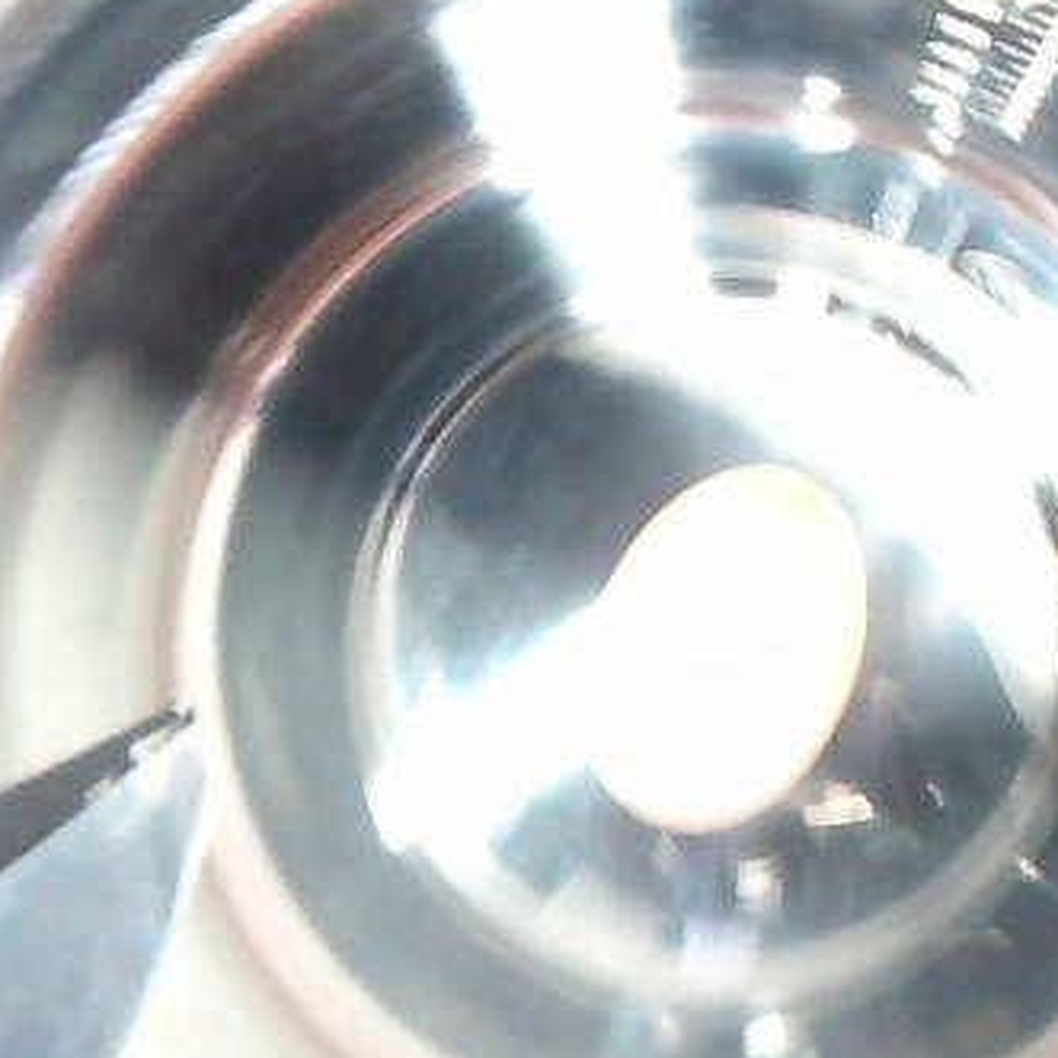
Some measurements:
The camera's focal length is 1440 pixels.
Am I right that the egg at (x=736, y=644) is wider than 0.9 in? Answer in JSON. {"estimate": true}
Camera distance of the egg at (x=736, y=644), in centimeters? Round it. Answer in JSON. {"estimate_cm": 28}
